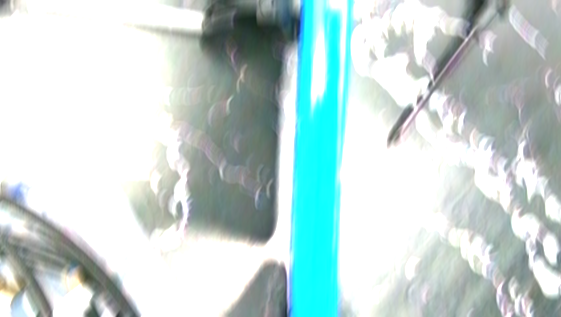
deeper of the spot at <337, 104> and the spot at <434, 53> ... the spot at <434, 53>
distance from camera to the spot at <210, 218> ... 28.5cm
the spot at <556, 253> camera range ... 34.7cm
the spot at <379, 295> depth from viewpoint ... 31.1cm
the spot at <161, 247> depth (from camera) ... 27.8cm
